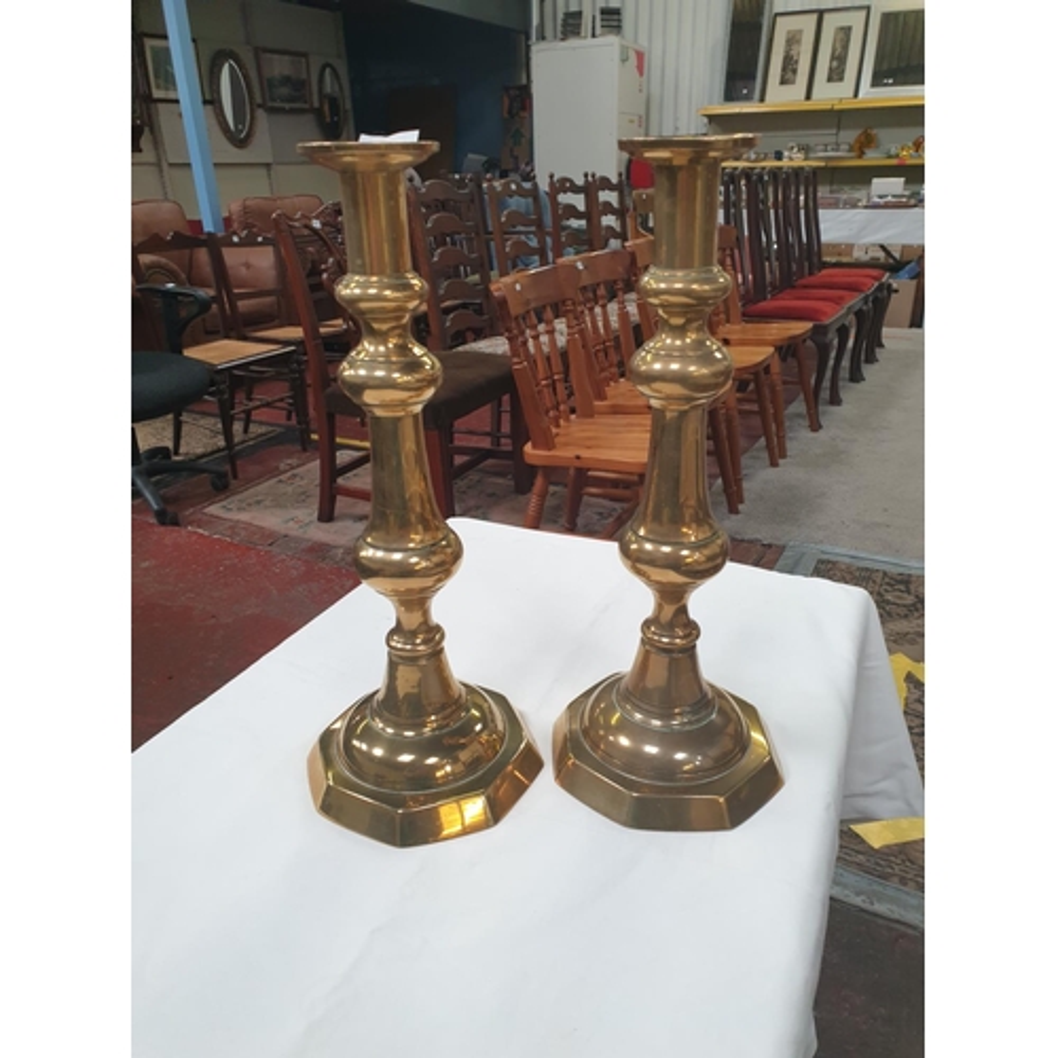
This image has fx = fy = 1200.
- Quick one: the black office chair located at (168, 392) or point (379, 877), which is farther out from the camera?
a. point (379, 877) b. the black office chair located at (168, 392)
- b.
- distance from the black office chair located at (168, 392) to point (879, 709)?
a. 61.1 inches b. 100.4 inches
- b.
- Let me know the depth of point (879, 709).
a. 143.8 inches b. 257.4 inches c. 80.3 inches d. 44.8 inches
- c.
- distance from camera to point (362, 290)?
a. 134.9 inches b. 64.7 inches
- b.
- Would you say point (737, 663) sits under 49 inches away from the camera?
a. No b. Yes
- a.
